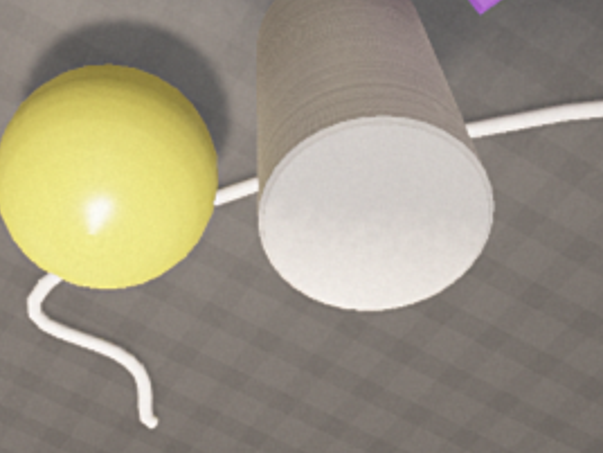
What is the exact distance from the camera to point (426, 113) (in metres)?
0.170

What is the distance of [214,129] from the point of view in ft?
0.845

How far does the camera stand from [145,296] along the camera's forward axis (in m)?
0.289

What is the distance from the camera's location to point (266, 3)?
23.8cm

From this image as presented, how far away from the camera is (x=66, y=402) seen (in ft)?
1.025

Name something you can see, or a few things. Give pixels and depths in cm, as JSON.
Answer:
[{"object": "ball", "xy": [106, 176], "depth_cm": 20.4}, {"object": "cylinder", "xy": [363, 147], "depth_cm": 16.7}]

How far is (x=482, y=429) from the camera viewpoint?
324 millimetres
